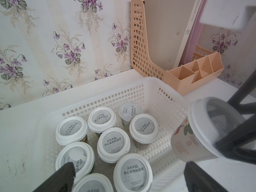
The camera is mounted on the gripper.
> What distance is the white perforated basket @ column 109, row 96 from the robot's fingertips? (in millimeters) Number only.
260
